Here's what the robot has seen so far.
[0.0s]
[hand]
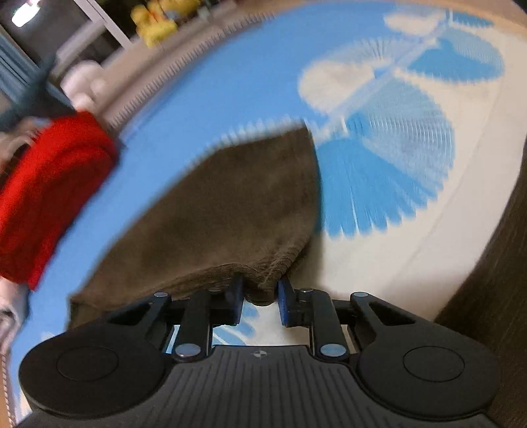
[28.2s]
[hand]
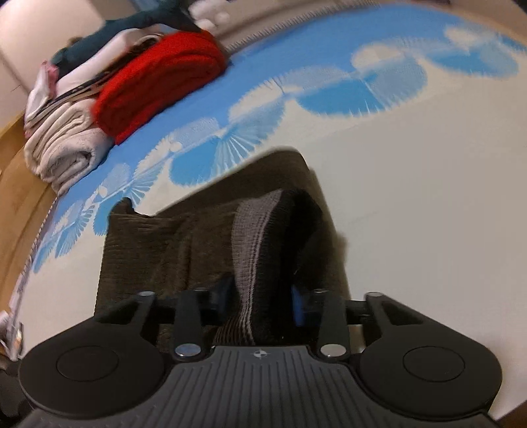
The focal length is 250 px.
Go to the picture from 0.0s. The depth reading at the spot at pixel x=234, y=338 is 21.1 centimetres.
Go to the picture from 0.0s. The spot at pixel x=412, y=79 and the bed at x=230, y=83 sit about 40.5 centimetres from each other.
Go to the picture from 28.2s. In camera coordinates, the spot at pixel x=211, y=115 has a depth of 57.9 centimetres.
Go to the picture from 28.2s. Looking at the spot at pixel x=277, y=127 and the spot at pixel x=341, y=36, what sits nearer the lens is the spot at pixel x=277, y=127.
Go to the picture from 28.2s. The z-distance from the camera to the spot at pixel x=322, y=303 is 8.8 centimetres.
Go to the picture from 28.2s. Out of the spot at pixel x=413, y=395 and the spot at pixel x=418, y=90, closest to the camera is the spot at pixel x=413, y=395.
